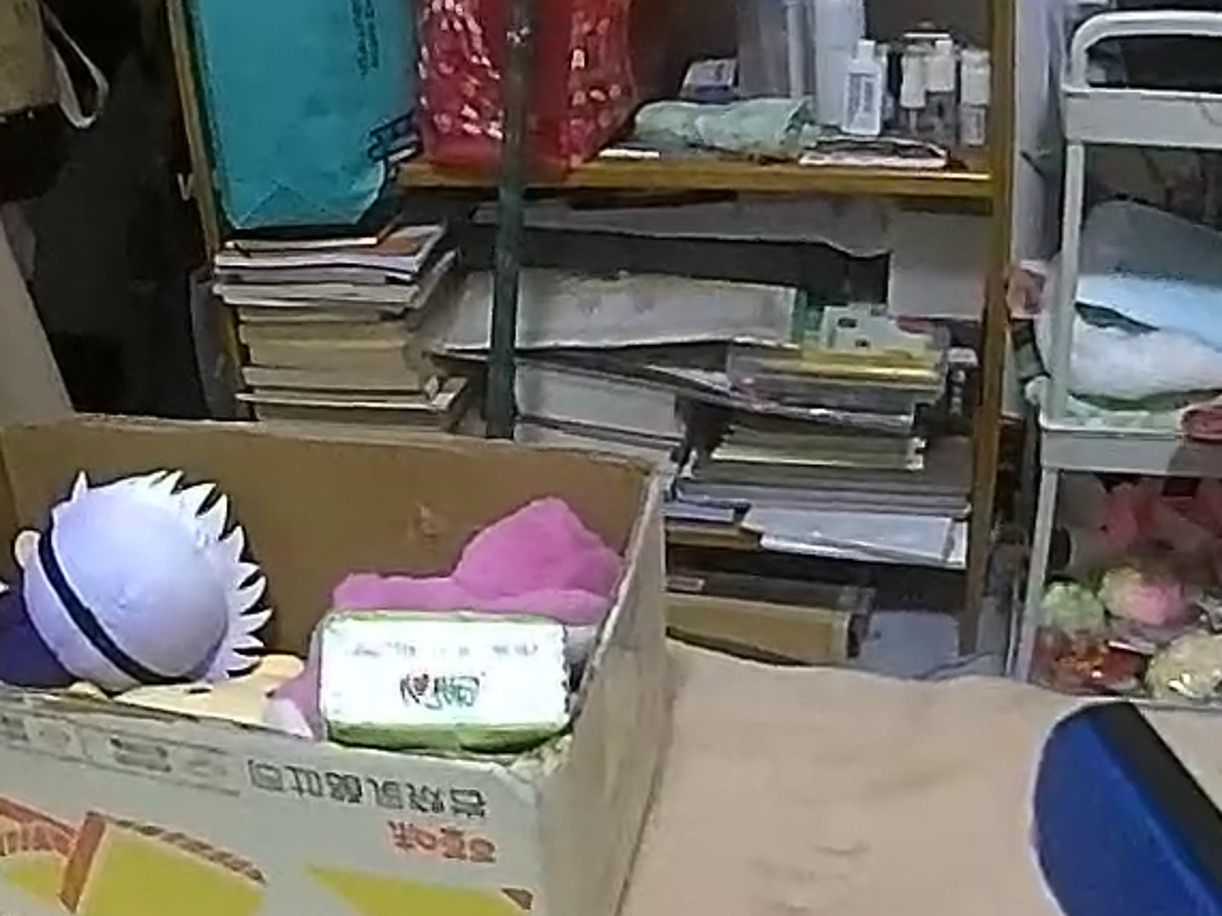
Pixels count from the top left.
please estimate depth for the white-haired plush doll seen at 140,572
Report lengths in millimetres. About 412 mm.
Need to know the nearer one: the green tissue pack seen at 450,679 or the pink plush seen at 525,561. The green tissue pack.
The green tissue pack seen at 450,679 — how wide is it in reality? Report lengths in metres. About 0.030 m.
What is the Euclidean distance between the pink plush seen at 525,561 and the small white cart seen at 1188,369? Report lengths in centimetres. About 62.8 cm.
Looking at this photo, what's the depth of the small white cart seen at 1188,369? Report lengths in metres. About 0.800 m.
